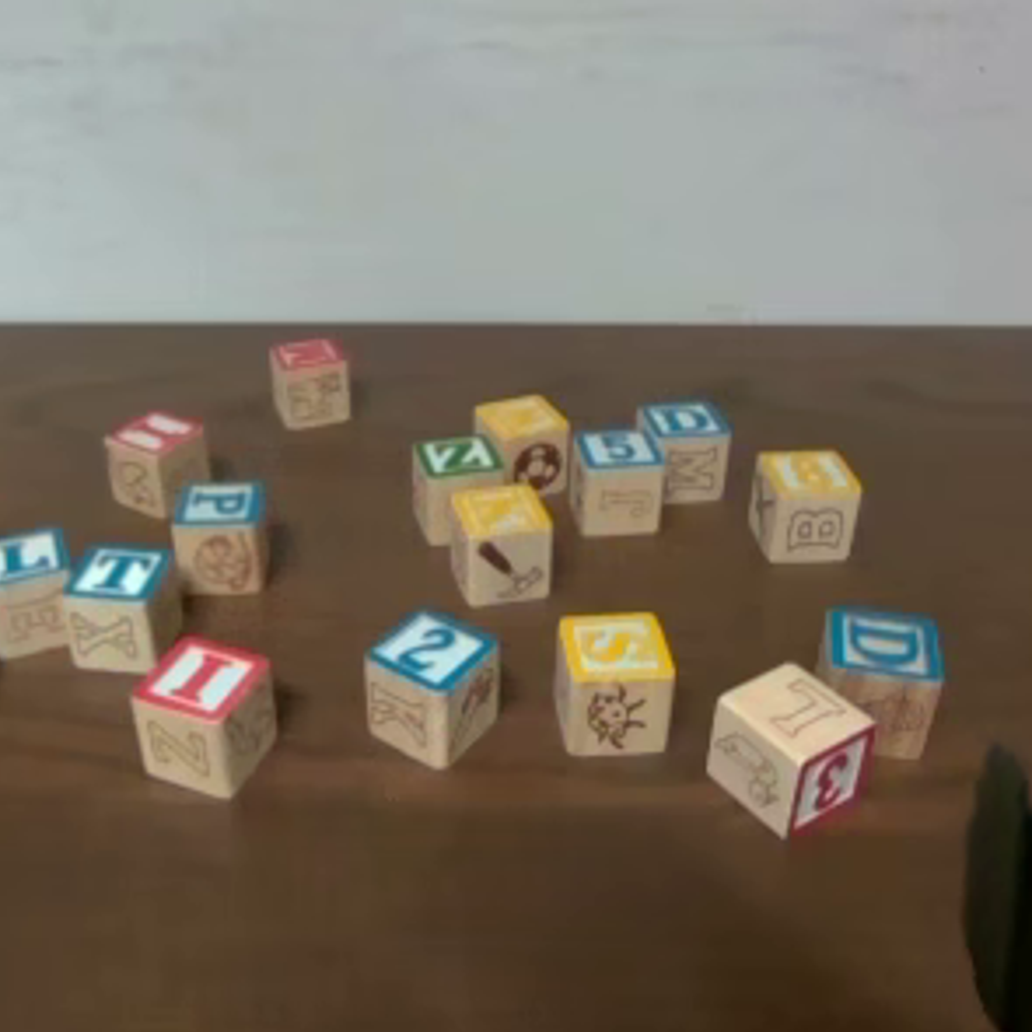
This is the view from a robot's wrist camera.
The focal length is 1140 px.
Query: Compared to the butterfly cube at x=435, y=659, does the yellow-topped cube at x=613, y=669 lie to the left or the right in this wrist-camera image?
Result: Right
Query: Does the yellow-topped cube at x=613, y=669 come in wider than 0.02 m? (Y/N)
Result: Y
Query: Considering only width, is the butterfly cube at x=435, y=659 narrow enough to pass between fingers opened to 0.024 m? (Y/N)
Result: N
